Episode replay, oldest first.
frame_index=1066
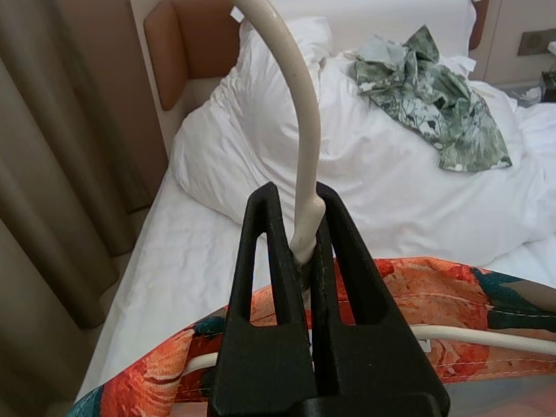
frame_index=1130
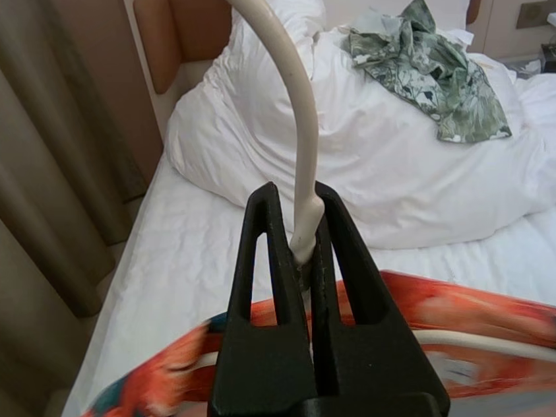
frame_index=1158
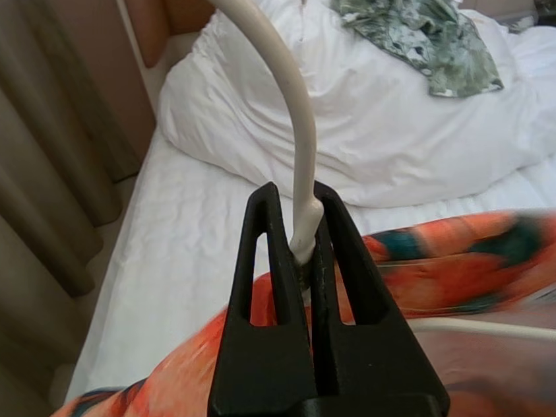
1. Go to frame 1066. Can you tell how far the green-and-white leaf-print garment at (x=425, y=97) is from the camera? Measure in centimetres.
The depth is 92.4 cm.
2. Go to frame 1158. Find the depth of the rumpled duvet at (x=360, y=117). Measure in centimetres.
I'd say 92.1 cm.
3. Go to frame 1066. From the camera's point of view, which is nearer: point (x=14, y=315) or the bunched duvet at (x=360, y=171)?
The bunched duvet at (x=360, y=171), it seems.
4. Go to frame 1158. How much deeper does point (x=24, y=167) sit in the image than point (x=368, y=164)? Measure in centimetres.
Approximately 44.8 cm.
